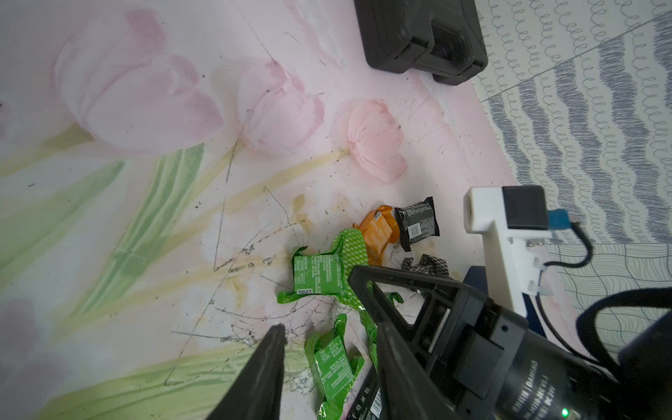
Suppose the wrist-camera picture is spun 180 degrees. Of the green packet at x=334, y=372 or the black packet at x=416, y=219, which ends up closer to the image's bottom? the black packet
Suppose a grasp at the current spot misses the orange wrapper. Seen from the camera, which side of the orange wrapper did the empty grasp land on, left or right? left
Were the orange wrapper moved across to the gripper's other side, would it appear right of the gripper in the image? no
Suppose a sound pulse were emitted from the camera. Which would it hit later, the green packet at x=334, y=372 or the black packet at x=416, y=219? the black packet
